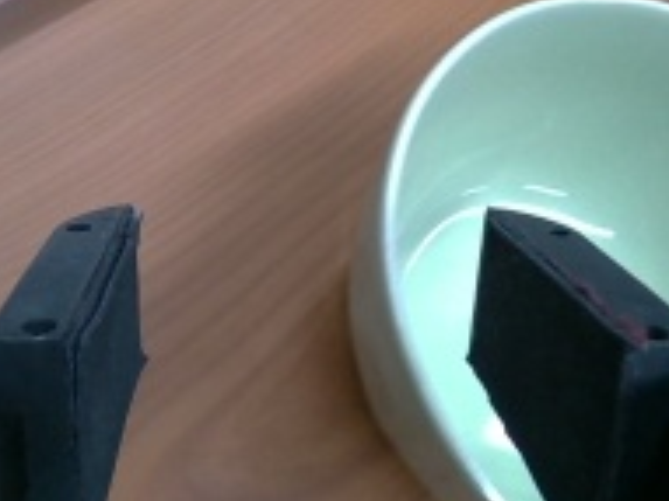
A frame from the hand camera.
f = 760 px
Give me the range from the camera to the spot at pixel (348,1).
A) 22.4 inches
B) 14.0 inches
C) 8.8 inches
C
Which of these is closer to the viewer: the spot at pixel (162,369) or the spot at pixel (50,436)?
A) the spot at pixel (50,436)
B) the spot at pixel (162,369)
A
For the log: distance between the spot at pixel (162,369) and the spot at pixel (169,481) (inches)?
1.0 inches
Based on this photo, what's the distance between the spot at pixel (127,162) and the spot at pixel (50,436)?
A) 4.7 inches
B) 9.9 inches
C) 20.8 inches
A
